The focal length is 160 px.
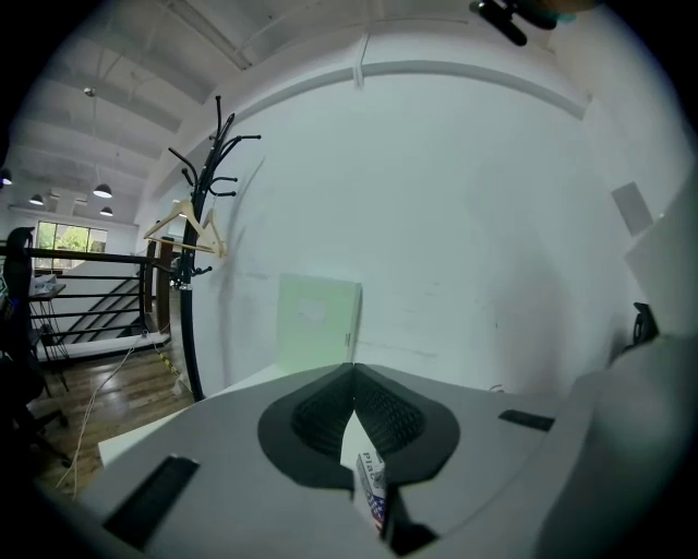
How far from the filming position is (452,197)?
1.372 feet

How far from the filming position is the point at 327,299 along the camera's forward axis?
0.441 meters

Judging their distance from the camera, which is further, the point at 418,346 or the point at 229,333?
the point at 229,333

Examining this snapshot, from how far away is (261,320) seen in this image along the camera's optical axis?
2.020 feet

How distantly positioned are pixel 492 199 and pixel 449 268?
264 mm

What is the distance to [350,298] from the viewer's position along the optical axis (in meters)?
0.428

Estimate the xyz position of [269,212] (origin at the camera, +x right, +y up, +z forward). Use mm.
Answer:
(-339, 288, 620)

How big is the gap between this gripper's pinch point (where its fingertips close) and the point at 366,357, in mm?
419

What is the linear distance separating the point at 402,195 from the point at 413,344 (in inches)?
17.61

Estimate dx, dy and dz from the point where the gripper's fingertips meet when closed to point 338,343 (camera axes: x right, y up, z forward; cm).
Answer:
(-4.2, -11.8, 32.7)

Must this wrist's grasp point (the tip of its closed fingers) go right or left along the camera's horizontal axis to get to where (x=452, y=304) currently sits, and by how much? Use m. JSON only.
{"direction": "right", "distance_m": 0.273}

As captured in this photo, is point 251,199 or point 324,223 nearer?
point 324,223

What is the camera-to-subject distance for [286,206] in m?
0.594

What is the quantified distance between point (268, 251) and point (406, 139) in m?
0.664

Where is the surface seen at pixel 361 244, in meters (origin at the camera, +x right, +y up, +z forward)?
(0.032, 0.114, 0.498)

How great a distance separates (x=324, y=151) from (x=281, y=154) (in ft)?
0.776

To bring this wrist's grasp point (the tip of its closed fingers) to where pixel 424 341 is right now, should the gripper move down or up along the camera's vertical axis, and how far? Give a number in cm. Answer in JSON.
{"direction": "down", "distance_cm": 11.9}

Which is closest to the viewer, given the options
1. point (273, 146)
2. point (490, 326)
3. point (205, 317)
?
point (490, 326)

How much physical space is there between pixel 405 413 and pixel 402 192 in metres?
0.540

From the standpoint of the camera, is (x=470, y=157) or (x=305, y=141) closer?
(x=470, y=157)

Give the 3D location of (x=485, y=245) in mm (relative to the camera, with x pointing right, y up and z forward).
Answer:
(384, 103, 389)

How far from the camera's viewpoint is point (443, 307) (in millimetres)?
424

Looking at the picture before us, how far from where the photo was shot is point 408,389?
2.87 inches

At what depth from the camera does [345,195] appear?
520 millimetres

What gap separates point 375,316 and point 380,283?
98mm

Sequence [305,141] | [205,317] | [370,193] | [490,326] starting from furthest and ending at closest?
1. [205,317]
2. [305,141]
3. [370,193]
4. [490,326]

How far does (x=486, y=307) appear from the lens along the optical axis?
0.385 meters
